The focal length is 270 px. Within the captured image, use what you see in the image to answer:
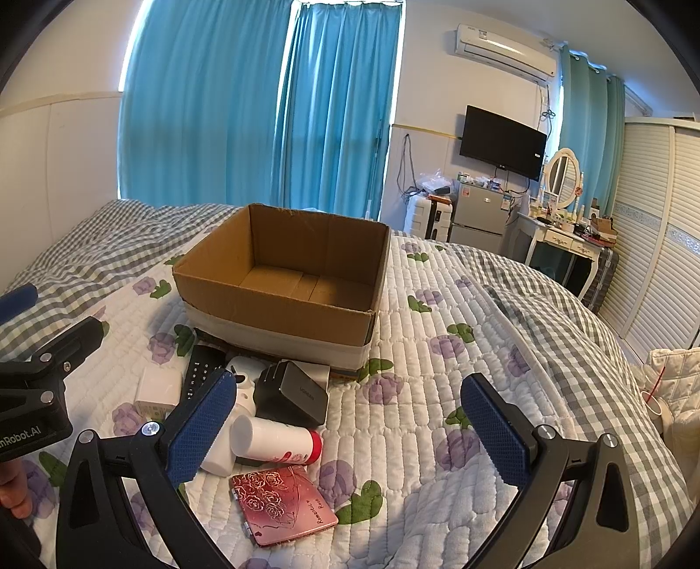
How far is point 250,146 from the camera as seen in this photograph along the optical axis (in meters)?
1.586

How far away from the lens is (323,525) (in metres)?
0.145

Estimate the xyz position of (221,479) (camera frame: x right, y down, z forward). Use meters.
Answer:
(-0.106, 0.154, 0.166)

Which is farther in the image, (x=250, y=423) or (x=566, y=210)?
(x=566, y=210)

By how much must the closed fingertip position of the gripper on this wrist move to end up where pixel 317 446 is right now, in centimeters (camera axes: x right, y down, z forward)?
(-2.9, 9.6, 7.9)

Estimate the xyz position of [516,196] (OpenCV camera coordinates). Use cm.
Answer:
(136.0, -79.6, 179.3)

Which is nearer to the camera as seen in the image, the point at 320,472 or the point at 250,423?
the point at 250,423

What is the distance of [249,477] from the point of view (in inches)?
6.77

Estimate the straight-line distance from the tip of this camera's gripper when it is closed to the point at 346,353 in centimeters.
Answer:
13.1

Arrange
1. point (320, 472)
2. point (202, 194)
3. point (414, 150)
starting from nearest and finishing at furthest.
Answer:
point (320, 472)
point (202, 194)
point (414, 150)

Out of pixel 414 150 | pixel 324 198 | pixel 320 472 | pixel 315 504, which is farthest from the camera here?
pixel 324 198

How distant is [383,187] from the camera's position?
205.6cm

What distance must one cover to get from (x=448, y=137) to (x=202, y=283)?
2137 mm

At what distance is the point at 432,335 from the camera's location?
33.3 cm

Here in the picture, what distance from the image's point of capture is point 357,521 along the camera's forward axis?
15.4 cm

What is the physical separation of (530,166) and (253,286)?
88.80 inches

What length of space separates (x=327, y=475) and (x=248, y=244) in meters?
0.336

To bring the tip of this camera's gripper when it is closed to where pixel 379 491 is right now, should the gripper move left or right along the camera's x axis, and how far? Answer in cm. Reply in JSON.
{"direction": "right", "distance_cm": 2.3}

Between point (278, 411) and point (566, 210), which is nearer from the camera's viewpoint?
point (278, 411)

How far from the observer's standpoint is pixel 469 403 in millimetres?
92

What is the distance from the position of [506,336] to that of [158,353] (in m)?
0.402

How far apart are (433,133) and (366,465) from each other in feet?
7.170

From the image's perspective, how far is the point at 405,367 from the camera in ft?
0.967

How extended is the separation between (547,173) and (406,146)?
1.187 metres

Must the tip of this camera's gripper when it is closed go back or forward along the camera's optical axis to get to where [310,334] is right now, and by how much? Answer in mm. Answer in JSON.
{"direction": "forward", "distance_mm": 117}

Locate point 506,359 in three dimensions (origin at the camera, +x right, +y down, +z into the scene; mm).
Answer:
(156, 64, 230)

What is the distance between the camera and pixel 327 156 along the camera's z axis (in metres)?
2.050
